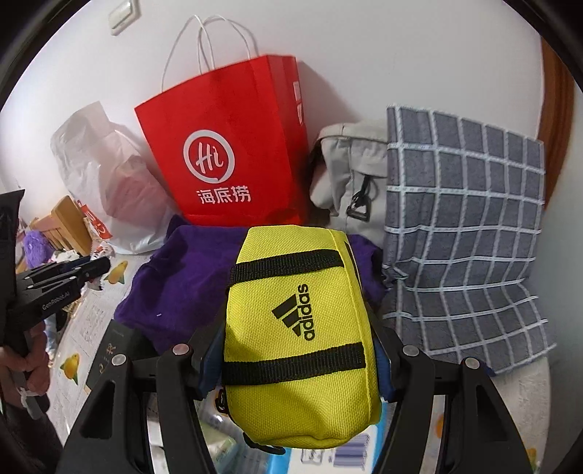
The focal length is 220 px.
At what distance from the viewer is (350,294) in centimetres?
9.5

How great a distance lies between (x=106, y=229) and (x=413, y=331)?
513 mm

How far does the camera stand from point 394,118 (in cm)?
17.6

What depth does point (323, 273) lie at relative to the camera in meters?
0.103

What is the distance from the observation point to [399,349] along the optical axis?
0.073 meters

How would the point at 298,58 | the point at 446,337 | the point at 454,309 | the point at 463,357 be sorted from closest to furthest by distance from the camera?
the point at 463,357 < the point at 446,337 < the point at 454,309 < the point at 298,58

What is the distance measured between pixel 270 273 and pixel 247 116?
0.214 meters

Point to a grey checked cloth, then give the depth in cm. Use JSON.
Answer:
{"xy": [462, 226], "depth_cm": 20.1}

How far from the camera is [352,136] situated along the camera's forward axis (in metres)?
0.232

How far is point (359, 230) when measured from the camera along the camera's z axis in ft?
0.974

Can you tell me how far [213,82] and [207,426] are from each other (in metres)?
0.398

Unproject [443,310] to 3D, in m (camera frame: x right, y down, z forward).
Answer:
(0.178, 0.076, 0.222)

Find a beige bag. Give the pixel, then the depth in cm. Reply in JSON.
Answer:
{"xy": [349, 175], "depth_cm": 27.5}

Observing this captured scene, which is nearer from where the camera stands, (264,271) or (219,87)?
(264,271)

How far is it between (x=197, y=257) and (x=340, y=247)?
1.029ft

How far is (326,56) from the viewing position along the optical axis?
0.791 ft

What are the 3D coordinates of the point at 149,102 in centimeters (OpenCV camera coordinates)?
(-21.1, -20.9, 22.2)

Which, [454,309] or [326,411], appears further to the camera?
[454,309]

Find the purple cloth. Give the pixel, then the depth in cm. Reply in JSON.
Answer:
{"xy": [182, 284], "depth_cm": 32.6}

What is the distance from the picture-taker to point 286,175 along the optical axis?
28.5 centimetres
